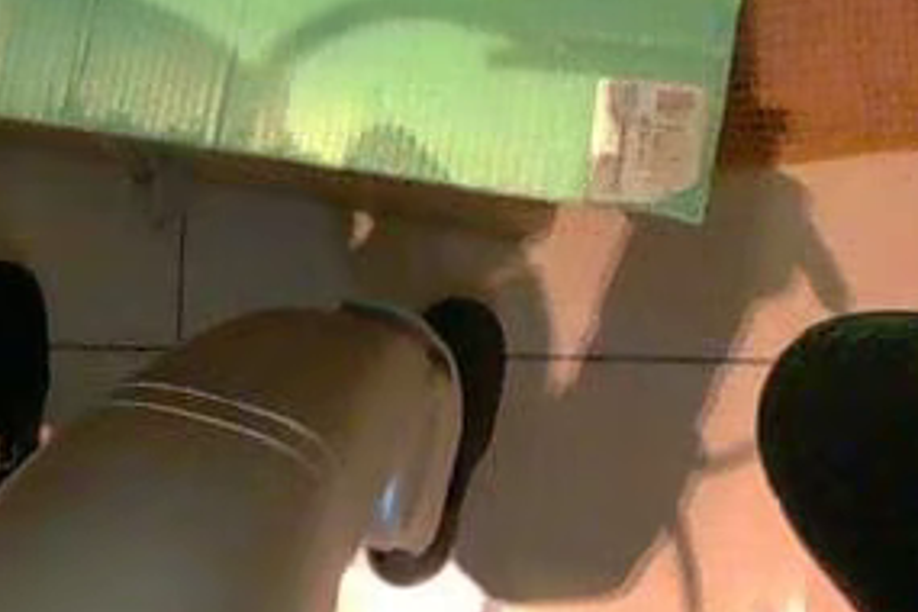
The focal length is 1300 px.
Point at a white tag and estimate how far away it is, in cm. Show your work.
Location: (645, 124)
Edge pixels: (643, 205), (653, 83)
Size in pixels = √((653 − 643)² + (205 − 83)²) = 122 px
Real size ≈ 2.9 cm
Distance = focal length × real size ÷ size in pixels = 1300 × 2.9 ÷ 122 = 30.9 cm
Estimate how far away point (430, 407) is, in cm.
53.0
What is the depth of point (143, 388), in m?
0.359
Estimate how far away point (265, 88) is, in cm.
32.5
